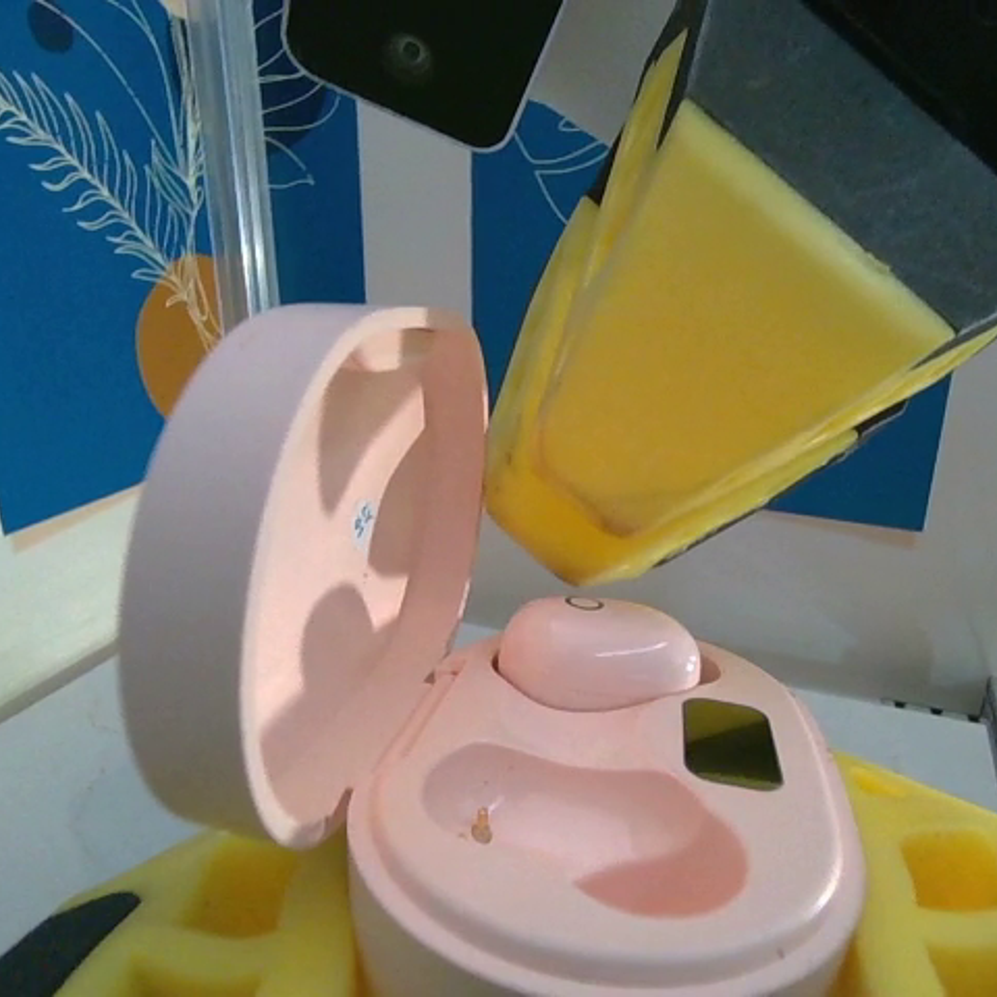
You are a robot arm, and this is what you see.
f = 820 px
Operator: Is the pink earbud sitting left or right of the lid in the photo?
Robot: Right.
Operator: The pink earbud doesn't move. Which direction in the frame, up or down, does the lid have to travel to reach it?
Robot: Down.
